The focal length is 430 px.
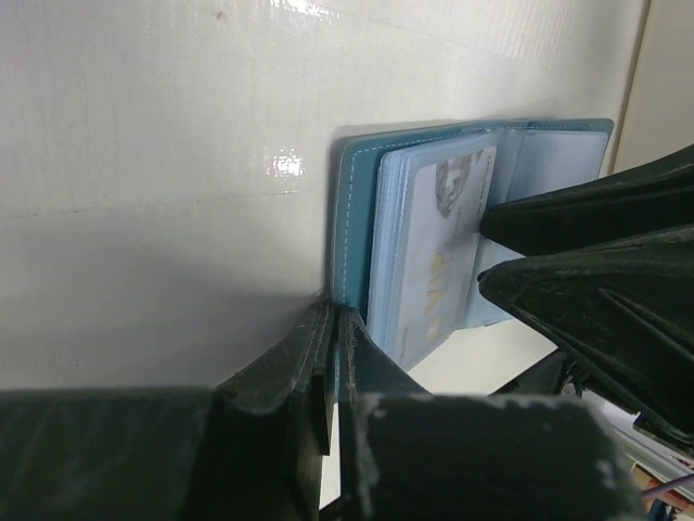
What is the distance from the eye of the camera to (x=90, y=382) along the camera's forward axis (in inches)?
4.13

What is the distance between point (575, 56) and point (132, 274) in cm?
20.8

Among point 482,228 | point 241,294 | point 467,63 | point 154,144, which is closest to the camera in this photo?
point 154,144

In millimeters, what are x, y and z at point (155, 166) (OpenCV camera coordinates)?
(-44, -22, 94)

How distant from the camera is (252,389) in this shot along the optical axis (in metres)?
0.075

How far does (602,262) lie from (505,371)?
0.692ft

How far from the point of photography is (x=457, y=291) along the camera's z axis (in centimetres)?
18.9

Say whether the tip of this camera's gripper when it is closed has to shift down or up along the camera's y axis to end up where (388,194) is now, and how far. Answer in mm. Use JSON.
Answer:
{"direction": "up", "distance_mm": 38}

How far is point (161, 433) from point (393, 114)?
0.122 meters

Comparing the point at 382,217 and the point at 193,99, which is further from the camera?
the point at 382,217

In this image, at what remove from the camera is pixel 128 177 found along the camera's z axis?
9.1 centimetres

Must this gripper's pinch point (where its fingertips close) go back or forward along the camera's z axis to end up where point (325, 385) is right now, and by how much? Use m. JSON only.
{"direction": "back", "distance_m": 0.051}

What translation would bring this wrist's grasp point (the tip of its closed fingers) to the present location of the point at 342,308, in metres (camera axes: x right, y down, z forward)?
(0.002, -0.002, -0.014)

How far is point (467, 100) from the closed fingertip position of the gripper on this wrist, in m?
0.091

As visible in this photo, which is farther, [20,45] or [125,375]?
[125,375]

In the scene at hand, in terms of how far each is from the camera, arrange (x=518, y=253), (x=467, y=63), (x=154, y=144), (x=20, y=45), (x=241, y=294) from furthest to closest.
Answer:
1. (x=518, y=253)
2. (x=467, y=63)
3. (x=241, y=294)
4. (x=154, y=144)
5. (x=20, y=45)

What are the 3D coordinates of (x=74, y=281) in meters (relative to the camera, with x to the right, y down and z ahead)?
(-0.061, 0.004, 0.093)

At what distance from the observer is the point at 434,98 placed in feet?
0.473

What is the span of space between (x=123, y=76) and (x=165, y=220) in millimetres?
32

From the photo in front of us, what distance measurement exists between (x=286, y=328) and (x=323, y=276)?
2.1 cm

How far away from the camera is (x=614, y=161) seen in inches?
11.10

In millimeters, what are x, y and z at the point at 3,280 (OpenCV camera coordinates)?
(-70, 3, 84)

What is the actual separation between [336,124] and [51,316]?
8.6cm

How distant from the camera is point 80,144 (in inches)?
3.28

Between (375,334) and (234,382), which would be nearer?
(234,382)

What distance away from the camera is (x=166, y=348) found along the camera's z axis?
0.379ft

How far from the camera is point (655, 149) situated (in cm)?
25.5
